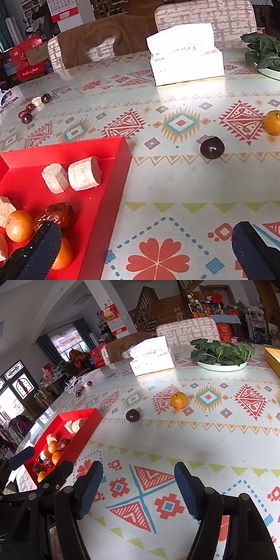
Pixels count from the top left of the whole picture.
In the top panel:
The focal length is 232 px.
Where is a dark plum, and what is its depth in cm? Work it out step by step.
Position in the image: (212, 147)
Endpoints: (199, 152), (224, 144)
Size in pixels = √((224 − 199)² + (152 − 144)²) = 26 px
Physical size ≈ 2.9 cm
Distance = focal length × physical size / size in pixels = 232 × 2.9 / 26 = 25.9 cm
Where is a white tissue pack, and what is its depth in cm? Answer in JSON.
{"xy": [186, 58], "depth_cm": 39.8}
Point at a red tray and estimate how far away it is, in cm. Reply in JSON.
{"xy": [110, 191], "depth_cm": 22.6}
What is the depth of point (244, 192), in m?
0.216
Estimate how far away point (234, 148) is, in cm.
26.7
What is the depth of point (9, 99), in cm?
71.1
